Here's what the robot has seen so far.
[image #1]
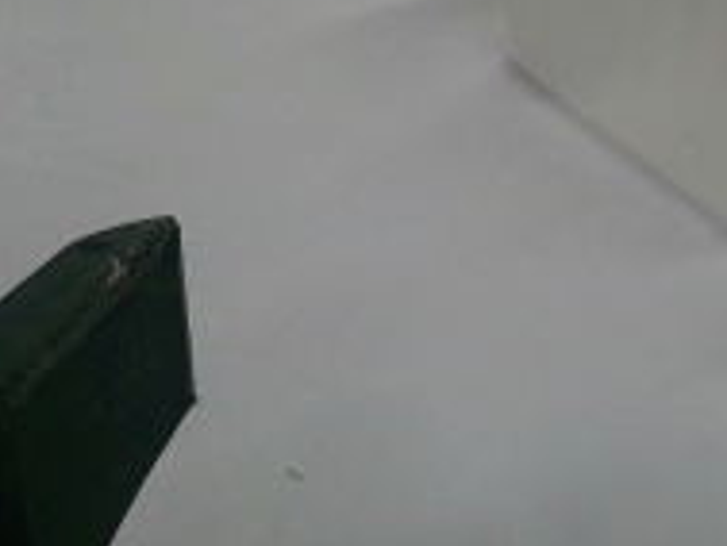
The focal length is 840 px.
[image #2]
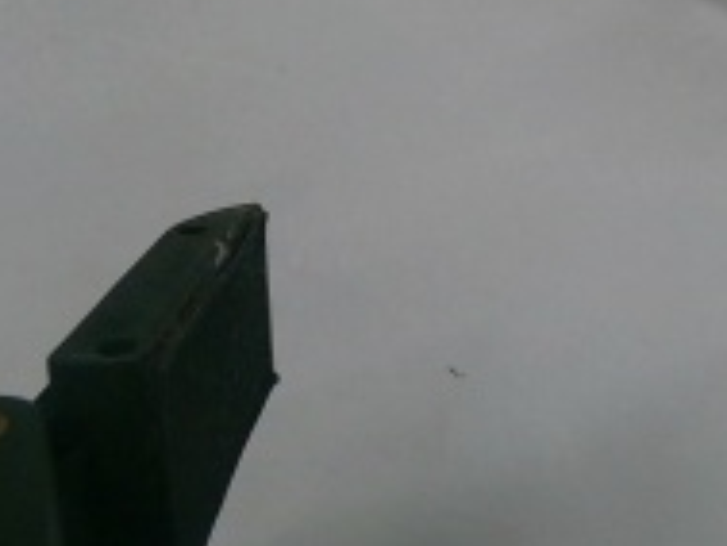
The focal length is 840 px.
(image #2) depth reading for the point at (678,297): 0.19 m.
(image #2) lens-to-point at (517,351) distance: 0.19 m.
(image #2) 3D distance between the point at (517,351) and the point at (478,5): 0.13 m.
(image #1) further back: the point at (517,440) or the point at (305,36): The point at (305,36).
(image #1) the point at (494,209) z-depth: 0.25 m.
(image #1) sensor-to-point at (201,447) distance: 0.20 m.
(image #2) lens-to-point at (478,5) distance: 0.27 m.
